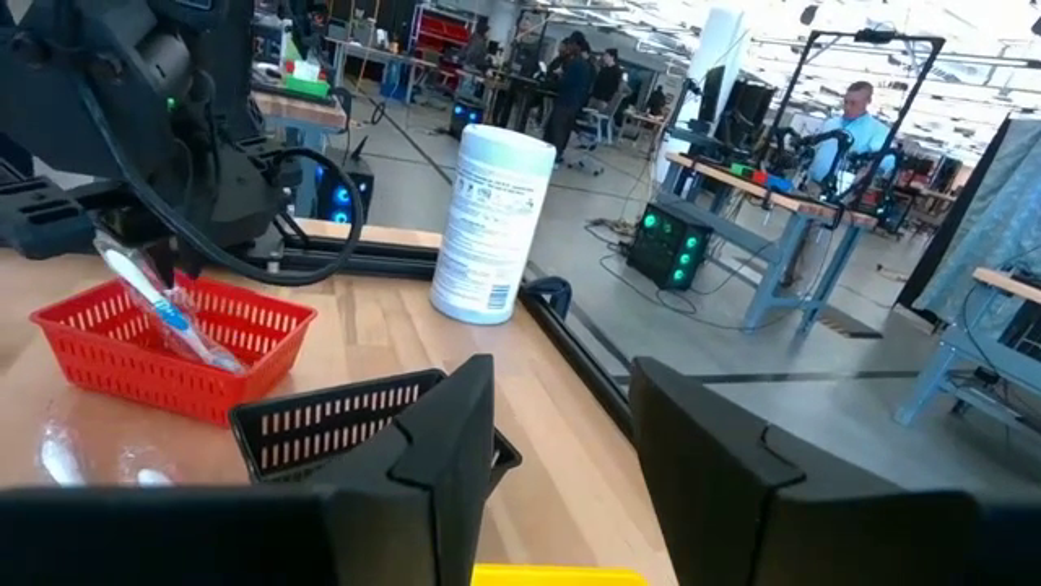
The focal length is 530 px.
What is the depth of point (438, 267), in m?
0.630
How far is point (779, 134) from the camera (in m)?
3.269
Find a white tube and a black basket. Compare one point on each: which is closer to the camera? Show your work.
White tube: pixel (505, 168), depth ≈ 55.6 cm
Black basket: pixel (301, 428), depth ≈ 35.4 cm
Compare the depths: 35.4 < 55.6
Answer: black basket
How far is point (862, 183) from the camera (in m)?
3.048
